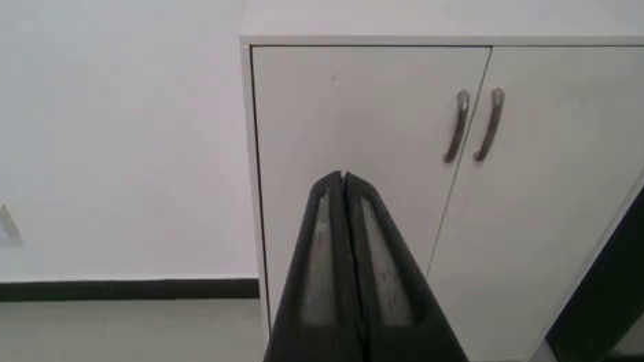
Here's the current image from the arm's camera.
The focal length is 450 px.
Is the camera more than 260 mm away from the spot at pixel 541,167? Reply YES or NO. YES
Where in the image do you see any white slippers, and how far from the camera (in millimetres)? not found
